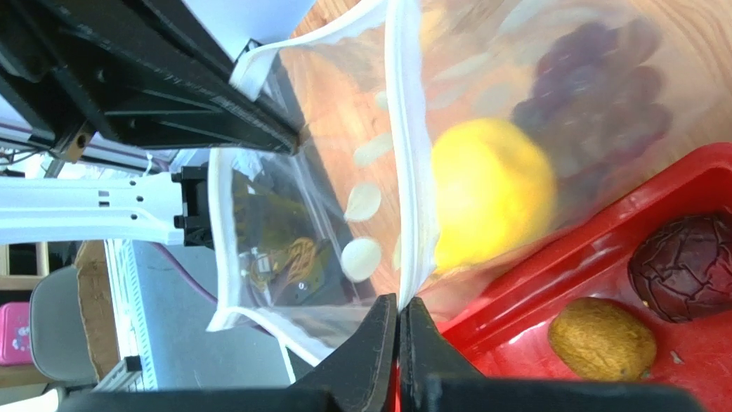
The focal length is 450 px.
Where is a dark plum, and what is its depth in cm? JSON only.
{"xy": [698, 266], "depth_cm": 25.3}
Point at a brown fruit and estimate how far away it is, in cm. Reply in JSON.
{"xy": [600, 339], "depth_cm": 29.9}
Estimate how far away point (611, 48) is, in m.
0.34
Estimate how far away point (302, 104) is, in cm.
20.8
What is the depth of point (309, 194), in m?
0.23
